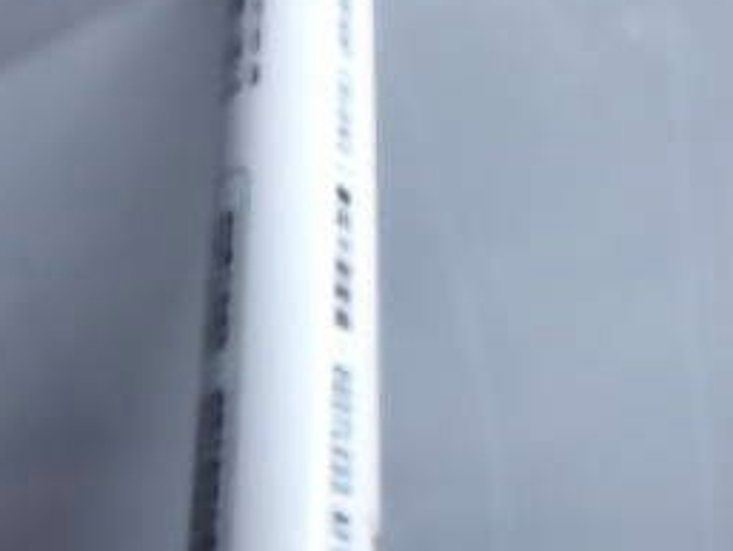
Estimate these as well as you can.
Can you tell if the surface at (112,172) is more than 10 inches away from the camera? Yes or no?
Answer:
No.
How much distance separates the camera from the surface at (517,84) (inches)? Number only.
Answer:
6.6
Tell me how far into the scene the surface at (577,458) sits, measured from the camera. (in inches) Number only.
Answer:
7.3
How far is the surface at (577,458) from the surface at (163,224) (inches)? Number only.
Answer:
2.7
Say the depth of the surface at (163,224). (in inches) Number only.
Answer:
7.3
